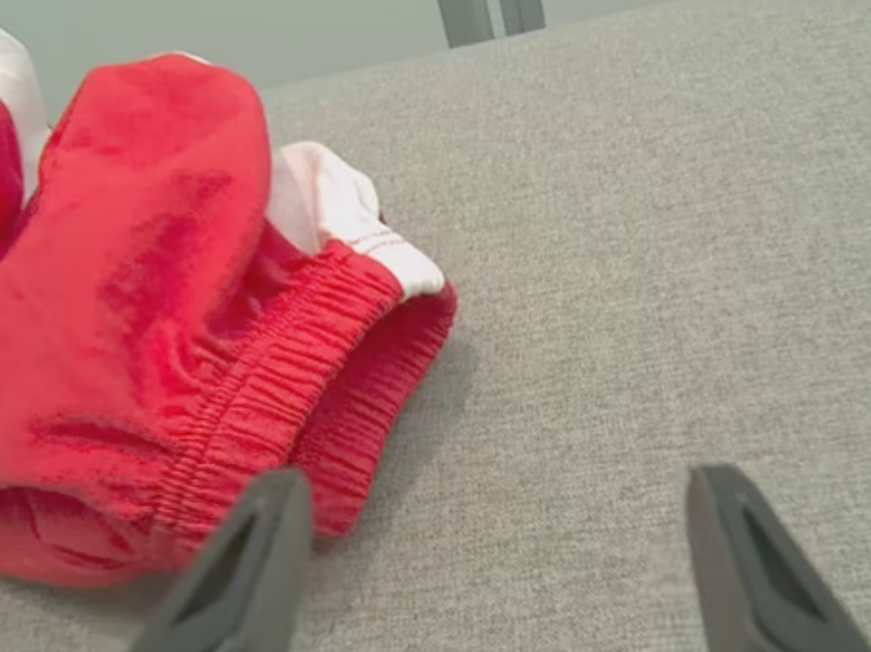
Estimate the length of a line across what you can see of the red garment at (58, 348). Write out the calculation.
Physical size: about 12.2 cm
Edge pixels: (5, 572), (126, 67)
Size in pixels = sqrt((126 - 5)^2 + (572 - 67)^2) = 519 px
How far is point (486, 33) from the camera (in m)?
0.737
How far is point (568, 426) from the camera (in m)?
0.221
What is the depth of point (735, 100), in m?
0.315
